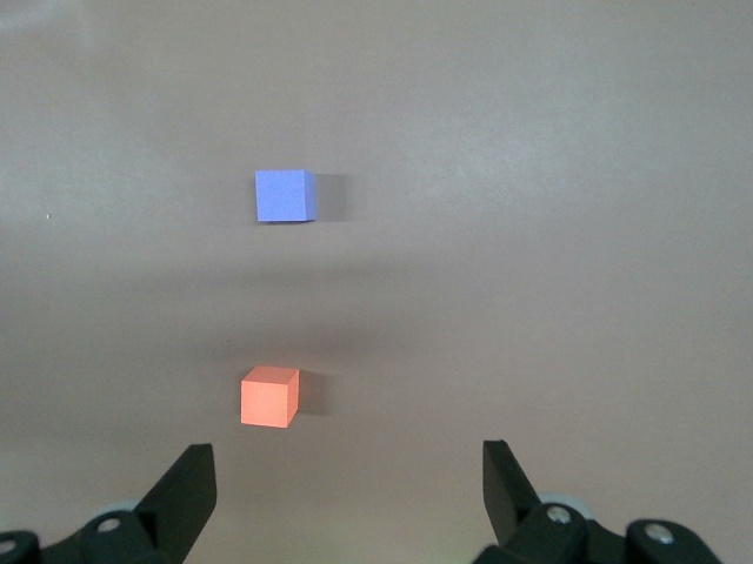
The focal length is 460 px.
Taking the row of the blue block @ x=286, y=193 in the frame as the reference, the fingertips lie below it.
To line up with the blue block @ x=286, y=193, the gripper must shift left.
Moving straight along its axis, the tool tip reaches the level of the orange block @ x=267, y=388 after 41.3 cm.
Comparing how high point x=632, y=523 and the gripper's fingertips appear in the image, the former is lower.
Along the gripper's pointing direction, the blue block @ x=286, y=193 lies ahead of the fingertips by 39.2 cm.
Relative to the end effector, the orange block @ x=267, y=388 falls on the left.
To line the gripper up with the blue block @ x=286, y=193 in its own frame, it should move 9.5 cm left and 12.3 cm up.
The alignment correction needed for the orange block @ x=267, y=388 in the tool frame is 12.9 cm left and 12.4 cm down.
